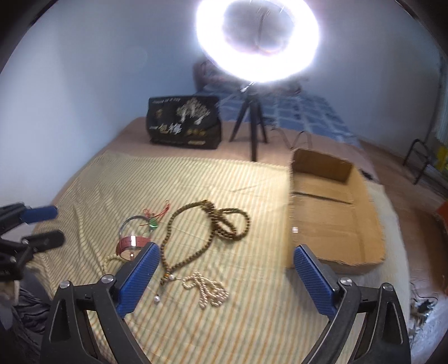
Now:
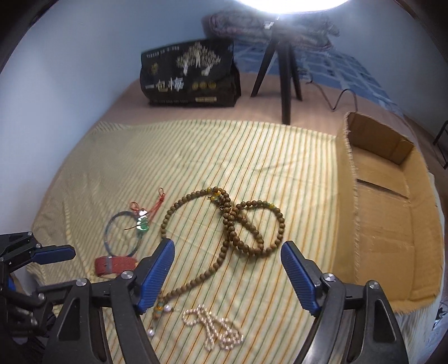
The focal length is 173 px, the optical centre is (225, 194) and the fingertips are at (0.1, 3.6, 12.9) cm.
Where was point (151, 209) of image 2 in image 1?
[159, 214]
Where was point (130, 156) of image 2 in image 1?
[139, 179]
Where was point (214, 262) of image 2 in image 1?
[205, 244]
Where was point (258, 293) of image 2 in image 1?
[235, 262]
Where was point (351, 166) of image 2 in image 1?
[291, 185]
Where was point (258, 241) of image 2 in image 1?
[233, 231]
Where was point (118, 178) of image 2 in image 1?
[130, 193]
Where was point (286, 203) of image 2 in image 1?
[251, 209]
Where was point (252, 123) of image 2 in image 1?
[230, 160]
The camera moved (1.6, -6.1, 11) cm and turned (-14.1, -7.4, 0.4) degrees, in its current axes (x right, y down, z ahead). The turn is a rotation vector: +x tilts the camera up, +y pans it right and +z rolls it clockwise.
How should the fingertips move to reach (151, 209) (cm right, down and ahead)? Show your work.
Match in image 1: (159, 214)
Lens distortion: small
Without the rotation = (159, 214) rotated by (14.1, 7.4, -0.4) degrees = (184, 172)
Shift in y = 172 - 209 = -37 px
Pixels from centre = 172 - 194 = -22 px
Depth = (focal length * move down - pixels from centre * move ahead) / shift = (173 * (-6.1) - (-22) * 11) / (-37) = (-1055.3 - (-242)) / (-37) = -813.3 / (-37) = 22.0 cm
Right of the camera ≈ -10.2 cm
Down from the camera ≈ 2.1 cm
Offset = (right, down, depth) - fingertips = (-10.2, 2.1, 22.0) - (0.1, 3.6, 12.9) = (-10.3, -1.5, 9.1) cm
Between the fingers? no
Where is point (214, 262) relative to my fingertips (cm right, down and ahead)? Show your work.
Match in image 1: (205, 244)
Lens distortion: small
Without the rotation = (205, 244) rotated by (14.1, 7.4, -0.4) degrees = (228, 200)
Shift in y = 200 - 262 = -62 px
Pixels from centre = 200 - 194 = 6 px
Depth = (focal length * move down - pixels from centre * move ahead) / shift = (173 * (-6.1) - 6 * 11) / (-62) = (-1055.3 - 66) / (-62) = -1121.3 / (-62) = 18.1 cm
Right of the camera ≈ -1.2 cm
Down from the camera ≈ 7.6 cm
Offset = (right, down, depth) - fingertips = (-1.2, 7.6, 18.1) - (0.1, 3.6, 12.9) = (-1.3, 4.0, 5.2) cm
Between the fingers? no
